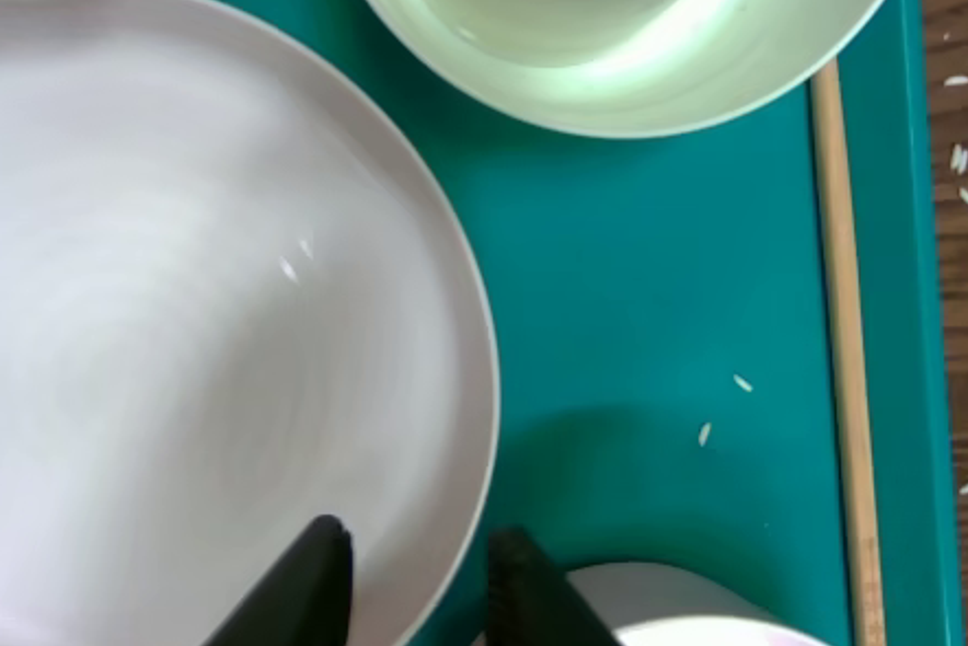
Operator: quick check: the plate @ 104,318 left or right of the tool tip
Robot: left
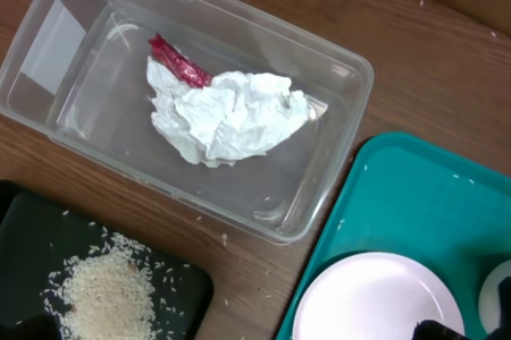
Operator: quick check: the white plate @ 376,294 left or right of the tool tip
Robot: right
